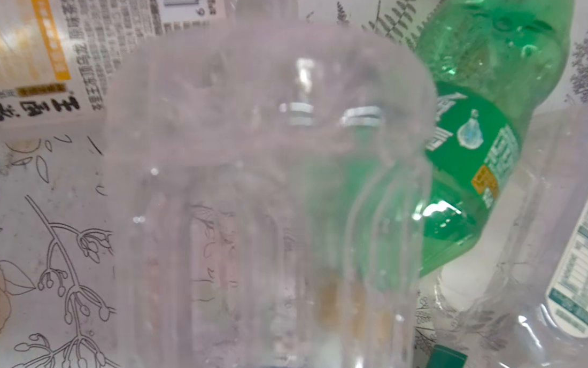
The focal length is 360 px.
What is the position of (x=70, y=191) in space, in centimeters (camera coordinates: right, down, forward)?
(-9.4, 0.3, 14.6)

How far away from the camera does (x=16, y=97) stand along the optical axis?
0.350 feet

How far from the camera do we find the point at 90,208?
14.7 cm

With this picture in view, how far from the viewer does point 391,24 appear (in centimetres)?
20.9

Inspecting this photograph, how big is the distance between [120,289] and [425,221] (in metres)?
0.124

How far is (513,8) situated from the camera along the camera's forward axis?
0.165 m

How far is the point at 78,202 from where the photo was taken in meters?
0.146

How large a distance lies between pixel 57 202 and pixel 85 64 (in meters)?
0.063

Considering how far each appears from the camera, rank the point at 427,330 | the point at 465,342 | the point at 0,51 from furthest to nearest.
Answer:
the point at 427,330
the point at 465,342
the point at 0,51

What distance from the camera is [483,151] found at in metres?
0.136

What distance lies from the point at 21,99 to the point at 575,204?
203 millimetres

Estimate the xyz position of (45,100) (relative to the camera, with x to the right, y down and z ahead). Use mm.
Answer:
(-76, -23, 110)

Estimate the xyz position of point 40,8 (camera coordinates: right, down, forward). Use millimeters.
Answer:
(-69, -44, 102)

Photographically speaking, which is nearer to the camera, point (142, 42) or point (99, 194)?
point (142, 42)

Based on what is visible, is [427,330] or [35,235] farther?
[427,330]

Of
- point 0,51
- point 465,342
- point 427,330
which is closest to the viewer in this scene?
point 0,51

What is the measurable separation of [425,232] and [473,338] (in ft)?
0.197

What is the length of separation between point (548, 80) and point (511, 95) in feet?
0.094

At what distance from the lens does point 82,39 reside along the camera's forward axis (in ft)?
0.352

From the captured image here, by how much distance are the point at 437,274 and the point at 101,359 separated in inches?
6.54

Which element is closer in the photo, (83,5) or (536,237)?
(83,5)

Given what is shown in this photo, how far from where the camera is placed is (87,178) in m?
0.149

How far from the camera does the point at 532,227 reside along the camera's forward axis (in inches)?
5.99
